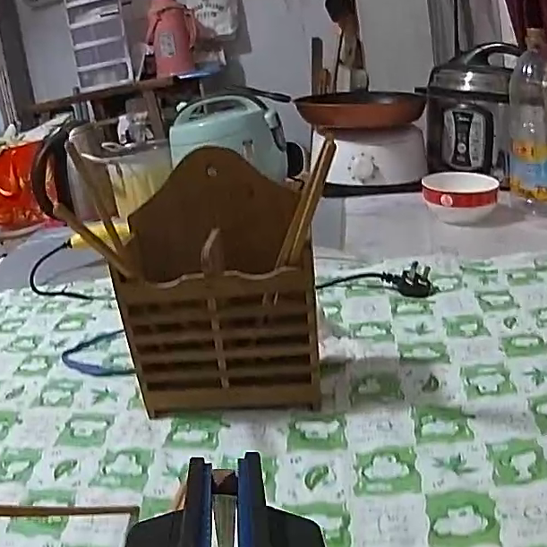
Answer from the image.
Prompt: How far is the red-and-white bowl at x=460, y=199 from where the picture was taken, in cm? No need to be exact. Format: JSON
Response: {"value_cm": 71}

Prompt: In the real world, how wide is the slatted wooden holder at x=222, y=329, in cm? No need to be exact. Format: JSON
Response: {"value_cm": 14}

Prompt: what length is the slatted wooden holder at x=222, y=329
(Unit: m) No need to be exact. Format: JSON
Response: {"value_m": 0.20}

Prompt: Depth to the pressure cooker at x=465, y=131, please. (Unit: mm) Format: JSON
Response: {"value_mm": 855}

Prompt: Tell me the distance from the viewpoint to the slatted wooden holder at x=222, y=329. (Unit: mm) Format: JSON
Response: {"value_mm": 402}

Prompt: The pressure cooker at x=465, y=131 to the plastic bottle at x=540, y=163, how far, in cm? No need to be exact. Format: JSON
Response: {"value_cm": 19}

